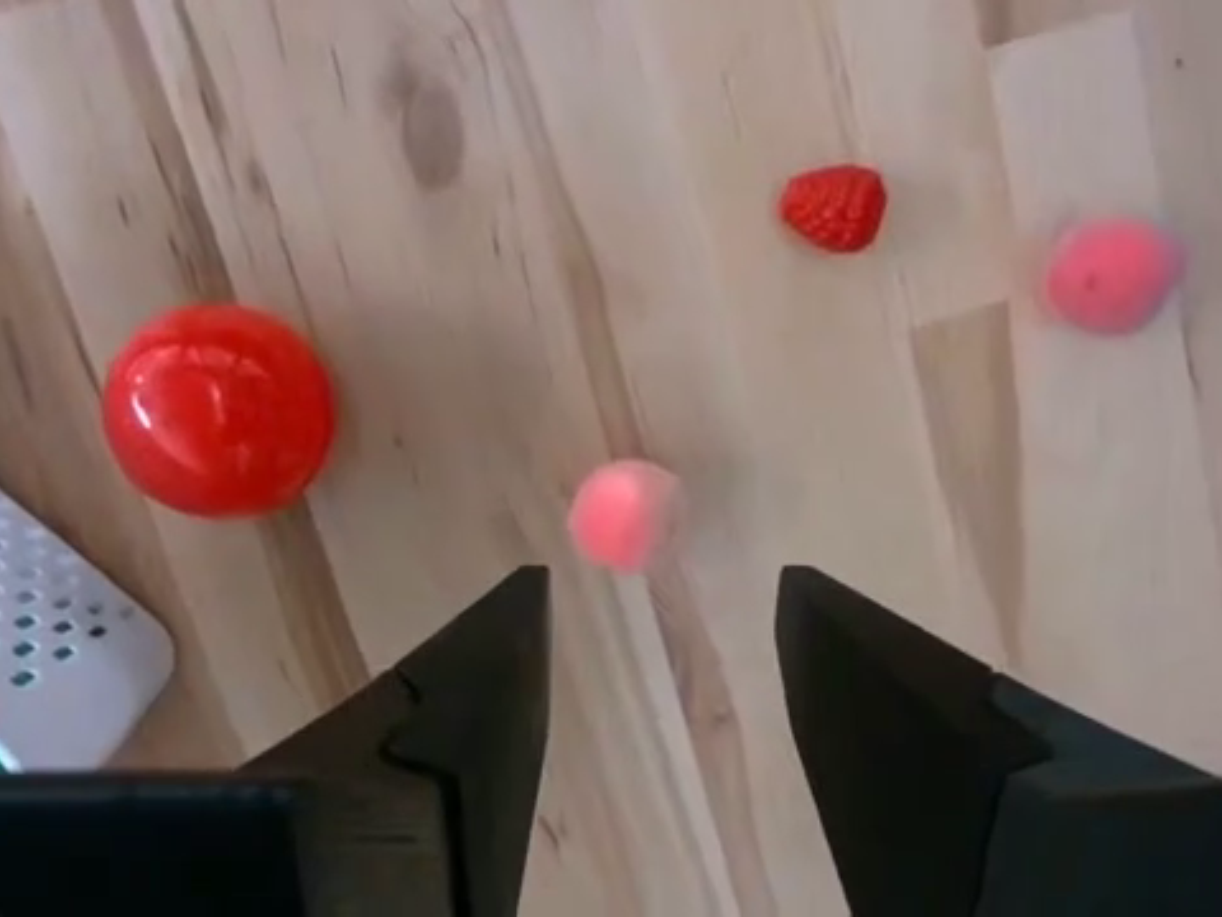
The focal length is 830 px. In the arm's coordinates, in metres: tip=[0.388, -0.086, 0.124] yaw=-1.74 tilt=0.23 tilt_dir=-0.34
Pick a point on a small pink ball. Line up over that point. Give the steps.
Small pink ball: pixel (625, 505)
Spot straight below the gripper: (627, 488)
Offset right in the picture ~ -0.001 m
Offset up in the picture ~ -0.004 m
Picture right, in the arm's axes = (cos(yaw), sin(yaw)) = (cos(-1.74), sin(-1.74)) = (-0.168, -0.986)
Picture up, in the arm's axes = (-sin(yaw), cos(yaw)) = (0.986, -0.168)
Move = offset right * picture right + offset up * picture up = -0.001 * (-0.168, -0.986) + (-0.004) * (0.986, -0.168) = (-0.004, 0.002) m
Target = tip + move = (0.388, -0.086) + (-0.004, 0.002) = (0.384, -0.084) m
Distance to move = sqrt((-0.004)**2 + 0.002**2) = 0.004 m
Already lined up (within 0.02 m)? 0.004 < 0.02, so yes
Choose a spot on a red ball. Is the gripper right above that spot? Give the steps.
Red ball: pixel (222, 421)
Spot straight below the gripper: (627, 488)
Offset right in the picture ~ -0.099 m
Offset up in the picture ~ 0.019 m
Picture right, in the arm's axes = (cos(yaw), sin(yaw)) = (cos(-1.74), sin(-1.74)) = (-0.168, -0.986)
Picture up, in the arm's axes = (-sin(yaw), cos(yaw)) = (0.986, -0.168)
Move = offset right * picture right + offset up * picture up = -0.099 * (-0.168, -0.986) + 0.019 * (0.986, -0.168) = (0.035, 0.094) m
Target = tip + move = (0.388, -0.086) + (0.035, 0.094) = (0.423, 0.008) m
Distance to move = sqrt(0.035**2 + 0.094**2) = 0.100 m
Lined up (within 0.02 m)? 0.100 >= 0.02, so no
